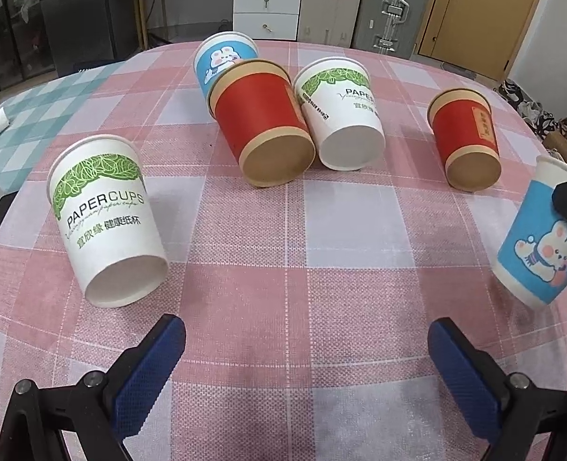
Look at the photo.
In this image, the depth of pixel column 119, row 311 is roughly 0.155 m.
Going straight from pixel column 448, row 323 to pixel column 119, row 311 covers 0.176 m.
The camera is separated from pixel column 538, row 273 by 0.119 m.
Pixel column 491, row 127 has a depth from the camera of 0.202 m.
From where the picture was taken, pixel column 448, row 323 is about 0.094 m away.
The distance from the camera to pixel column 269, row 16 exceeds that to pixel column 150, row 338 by 1.138 m.
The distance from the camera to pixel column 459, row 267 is 0.185 m.
